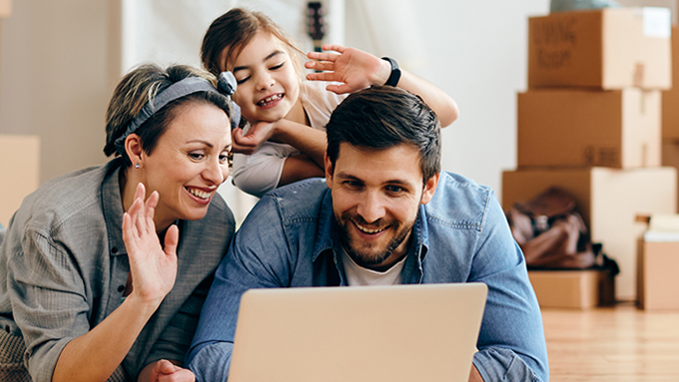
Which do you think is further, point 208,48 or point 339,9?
point 339,9

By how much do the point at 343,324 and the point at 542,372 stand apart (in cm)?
55

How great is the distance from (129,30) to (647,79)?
6.80 feet

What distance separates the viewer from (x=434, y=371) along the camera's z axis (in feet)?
4.69

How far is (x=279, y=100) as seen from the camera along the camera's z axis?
1.90 meters

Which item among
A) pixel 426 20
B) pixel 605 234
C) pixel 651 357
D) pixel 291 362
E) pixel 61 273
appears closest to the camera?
pixel 291 362

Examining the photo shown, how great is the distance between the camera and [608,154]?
358 centimetres

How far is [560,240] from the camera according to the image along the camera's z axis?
3.42 meters

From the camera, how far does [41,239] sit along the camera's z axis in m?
1.63

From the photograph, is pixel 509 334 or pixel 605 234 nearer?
pixel 509 334

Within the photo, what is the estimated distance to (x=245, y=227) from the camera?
1.76 metres

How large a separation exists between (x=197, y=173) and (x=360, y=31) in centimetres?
291

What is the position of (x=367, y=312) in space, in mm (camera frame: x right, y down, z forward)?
(38, 166, 1323)

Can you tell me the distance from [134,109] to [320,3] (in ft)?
8.45

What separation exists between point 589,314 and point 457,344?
1.96m

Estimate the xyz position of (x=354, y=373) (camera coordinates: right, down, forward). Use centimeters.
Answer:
(2, 26, 137)

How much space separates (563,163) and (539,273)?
499 millimetres

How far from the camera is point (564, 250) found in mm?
3405

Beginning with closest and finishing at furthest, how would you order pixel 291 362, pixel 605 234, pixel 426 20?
pixel 291 362, pixel 605 234, pixel 426 20

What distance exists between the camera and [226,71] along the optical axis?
72.9 inches

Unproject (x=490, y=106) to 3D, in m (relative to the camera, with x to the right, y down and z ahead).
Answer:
(0.72, -0.41, 4.64)

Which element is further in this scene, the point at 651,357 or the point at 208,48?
the point at 651,357

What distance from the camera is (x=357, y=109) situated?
5.19 ft
